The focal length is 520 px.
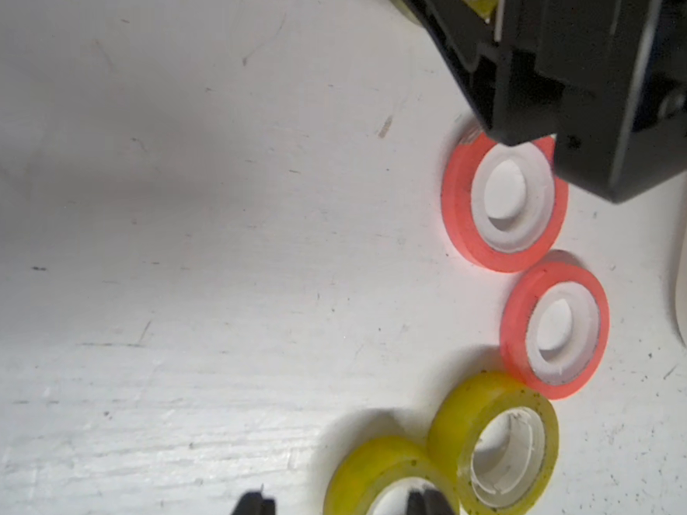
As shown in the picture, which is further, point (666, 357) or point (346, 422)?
point (666, 357)

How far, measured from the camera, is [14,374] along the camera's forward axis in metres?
0.14

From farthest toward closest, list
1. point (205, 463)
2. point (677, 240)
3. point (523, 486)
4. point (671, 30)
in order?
point (677, 240) > point (523, 486) > point (205, 463) > point (671, 30)

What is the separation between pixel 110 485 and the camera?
15.8cm

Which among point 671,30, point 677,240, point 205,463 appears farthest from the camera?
point 677,240

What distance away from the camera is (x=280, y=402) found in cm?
17.5

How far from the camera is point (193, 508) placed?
16.9cm

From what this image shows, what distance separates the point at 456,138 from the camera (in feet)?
0.62

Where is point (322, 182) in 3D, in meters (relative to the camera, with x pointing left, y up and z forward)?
(0.007, 0.023, 0.170)

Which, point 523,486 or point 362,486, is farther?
point 523,486

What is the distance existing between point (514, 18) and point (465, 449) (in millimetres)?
139

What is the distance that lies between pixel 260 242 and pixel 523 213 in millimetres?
104

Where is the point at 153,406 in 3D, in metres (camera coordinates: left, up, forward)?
(0.056, -0.041, 0.159)

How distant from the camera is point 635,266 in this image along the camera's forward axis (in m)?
0.23

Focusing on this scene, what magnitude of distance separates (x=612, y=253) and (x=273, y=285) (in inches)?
6.00

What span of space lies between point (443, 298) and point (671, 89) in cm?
11.9

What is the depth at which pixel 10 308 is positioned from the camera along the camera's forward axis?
140 mm

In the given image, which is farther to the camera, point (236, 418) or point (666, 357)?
point (666, 357)

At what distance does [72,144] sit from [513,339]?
163 mm

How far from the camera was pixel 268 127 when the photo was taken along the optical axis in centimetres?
16.0

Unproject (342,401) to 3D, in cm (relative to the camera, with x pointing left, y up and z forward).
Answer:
(0.0, -4.6, 18.5)

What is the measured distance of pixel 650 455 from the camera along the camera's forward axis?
25.7 cm

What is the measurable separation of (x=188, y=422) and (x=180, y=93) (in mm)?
93
